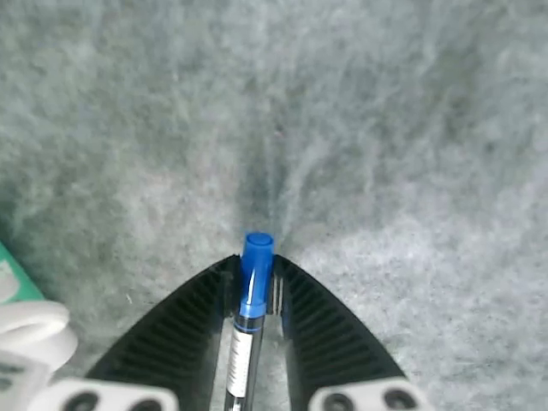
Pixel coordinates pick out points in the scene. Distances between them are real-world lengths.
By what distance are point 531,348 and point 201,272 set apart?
0.482ft

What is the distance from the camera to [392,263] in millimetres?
137

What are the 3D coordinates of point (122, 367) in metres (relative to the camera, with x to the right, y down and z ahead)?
(-0.034, 0.034, 0.083)

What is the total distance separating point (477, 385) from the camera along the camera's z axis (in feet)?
0.592

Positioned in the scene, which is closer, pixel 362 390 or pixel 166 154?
pixel 362 390

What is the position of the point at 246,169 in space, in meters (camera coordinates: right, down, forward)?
(-0.010, -0.011, 0.114)

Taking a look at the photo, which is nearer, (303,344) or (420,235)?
(303,344)

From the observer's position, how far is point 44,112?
0.103 metres

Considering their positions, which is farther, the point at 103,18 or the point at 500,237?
the point at 500,237

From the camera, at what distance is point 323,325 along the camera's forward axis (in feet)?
0.329

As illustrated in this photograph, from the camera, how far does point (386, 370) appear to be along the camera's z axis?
8.5cm

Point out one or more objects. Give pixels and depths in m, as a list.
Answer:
- blue pen (249, 300): 0.120 m

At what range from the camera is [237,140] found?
0.358 ft

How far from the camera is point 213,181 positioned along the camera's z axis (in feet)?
0.380

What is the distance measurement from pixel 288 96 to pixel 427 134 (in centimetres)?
4.2

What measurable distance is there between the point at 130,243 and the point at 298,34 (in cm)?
8.4

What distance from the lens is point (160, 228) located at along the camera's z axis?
0.409ft

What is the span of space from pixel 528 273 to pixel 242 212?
0.108 m
